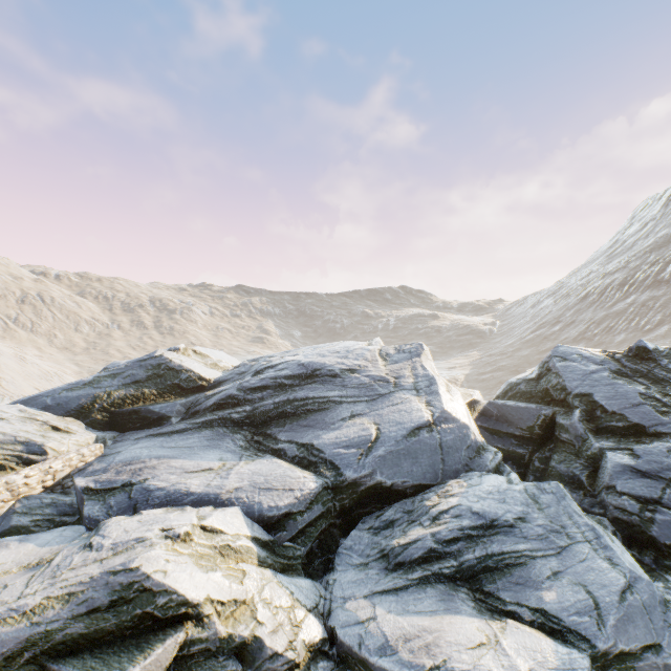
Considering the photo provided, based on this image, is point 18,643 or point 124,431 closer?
point 18,643

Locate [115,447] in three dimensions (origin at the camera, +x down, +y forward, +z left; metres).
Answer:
(4.80, 14.44, 9.45)

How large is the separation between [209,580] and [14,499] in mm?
8939

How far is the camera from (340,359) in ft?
56.0

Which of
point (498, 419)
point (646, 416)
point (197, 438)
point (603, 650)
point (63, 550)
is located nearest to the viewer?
point (603, 650)

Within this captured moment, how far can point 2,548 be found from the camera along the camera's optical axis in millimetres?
8406

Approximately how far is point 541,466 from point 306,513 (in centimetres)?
982

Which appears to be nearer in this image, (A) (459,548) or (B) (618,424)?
(A) (459,548)

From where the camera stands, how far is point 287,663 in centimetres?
610

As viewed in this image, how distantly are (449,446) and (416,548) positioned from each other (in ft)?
12.7

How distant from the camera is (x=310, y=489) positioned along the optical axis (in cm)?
925

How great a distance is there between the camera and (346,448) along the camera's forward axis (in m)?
11.0

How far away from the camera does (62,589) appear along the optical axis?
18.3 feet

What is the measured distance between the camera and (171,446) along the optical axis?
13305 millimetres

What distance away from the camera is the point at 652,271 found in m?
70.2

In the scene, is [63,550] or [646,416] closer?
[63,550]

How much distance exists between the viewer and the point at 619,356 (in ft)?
44.2

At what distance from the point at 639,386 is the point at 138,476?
16.9 meters

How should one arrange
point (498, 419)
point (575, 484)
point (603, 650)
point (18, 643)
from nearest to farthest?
1. point (18, 643)
2. point (603, 650)
3. point (575, 484)
4. point (498, 419)

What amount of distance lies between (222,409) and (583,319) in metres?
86.9

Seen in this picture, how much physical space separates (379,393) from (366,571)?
22.4 feet

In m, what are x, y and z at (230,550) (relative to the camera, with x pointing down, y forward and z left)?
(4.79, 7.46, 2.34)

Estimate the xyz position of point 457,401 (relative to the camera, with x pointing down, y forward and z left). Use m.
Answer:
(2.61, 13.34, -4.86)
